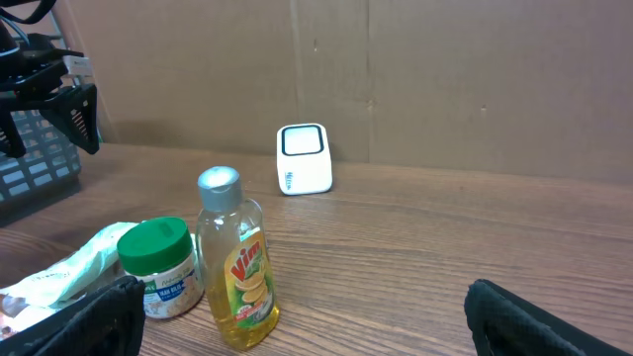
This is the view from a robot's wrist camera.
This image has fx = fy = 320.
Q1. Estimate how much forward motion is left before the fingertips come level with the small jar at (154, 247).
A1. About 6.7 in

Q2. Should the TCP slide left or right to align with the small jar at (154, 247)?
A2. Left

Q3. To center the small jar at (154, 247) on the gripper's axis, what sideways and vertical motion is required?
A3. 5.9 in to the left, 4.4 in down

